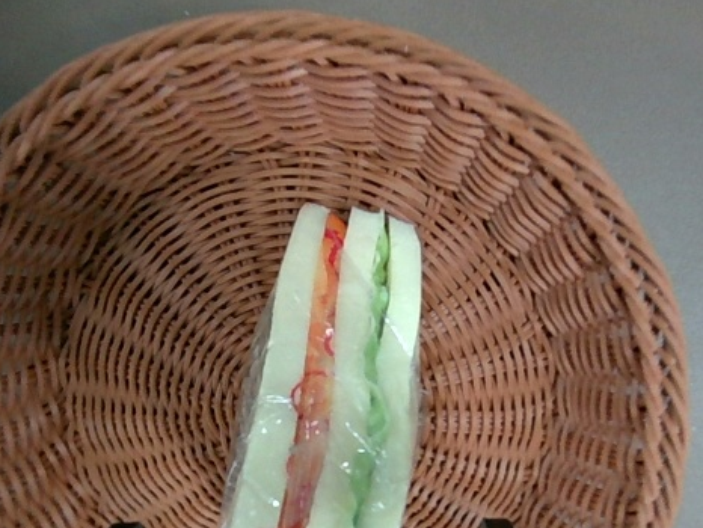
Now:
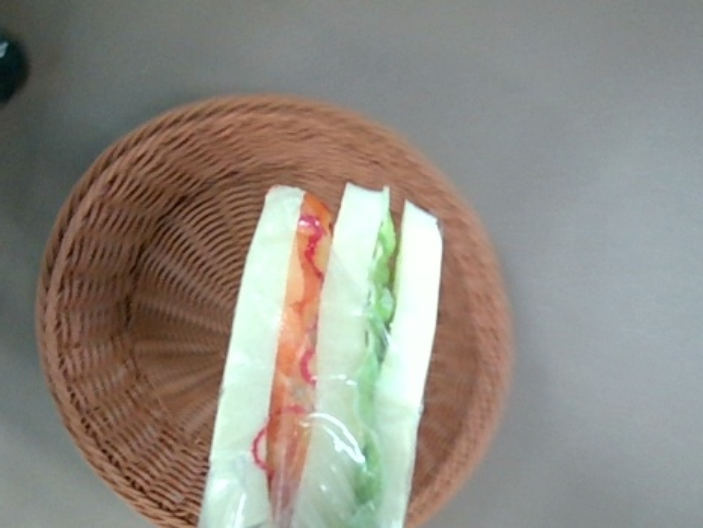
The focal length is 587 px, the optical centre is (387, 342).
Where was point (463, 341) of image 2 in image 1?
[593, 468]
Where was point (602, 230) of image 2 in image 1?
out of view
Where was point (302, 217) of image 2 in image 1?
moved
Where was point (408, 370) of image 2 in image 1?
moved
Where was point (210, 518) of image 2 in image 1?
moved
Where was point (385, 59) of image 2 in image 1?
[542, 20]
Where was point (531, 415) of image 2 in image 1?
out of view
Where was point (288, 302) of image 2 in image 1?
moved
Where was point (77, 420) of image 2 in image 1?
out of view
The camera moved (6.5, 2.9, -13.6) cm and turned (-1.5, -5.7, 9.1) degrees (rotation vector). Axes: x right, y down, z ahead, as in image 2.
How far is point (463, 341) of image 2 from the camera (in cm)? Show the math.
In image 1: (593, 468)
Lens distortion: small
Corrected for the turn = (593, 468) rotated by (1.5, 5.7, -9.1) degrees = (677, 417)
Shift in x = 677 - 463 = 214 px
Pixels from centre = 677 - 387 = 290 px
Depth = (focal length * move right - pixels from centre * move ahead) / shift = (587 * 6.5 - 290 * (-13.6)) / 214 = (3815.5 - (-3944)) / 214 = 7759.5 / 214 = 36.3 cm
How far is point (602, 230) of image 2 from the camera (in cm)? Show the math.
In image 1: out of view, so can't triangulate
Depth ≈ 37.3 cm
